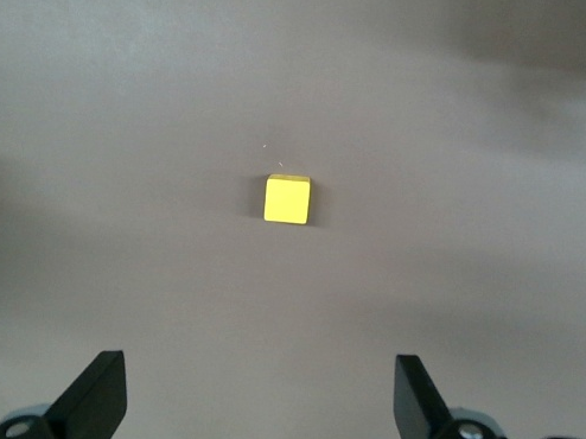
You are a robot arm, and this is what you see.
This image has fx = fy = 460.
**Question:** will need to grip the yellow block at x=287, y=191, how wide is it
(Unit: cm)
**Answer:** ~4.9 centimetres

**Question:** How much distance separates the camera from the yellow block at x=287, y=191 (cm)?
**Answer:** ~52.7 centimetres

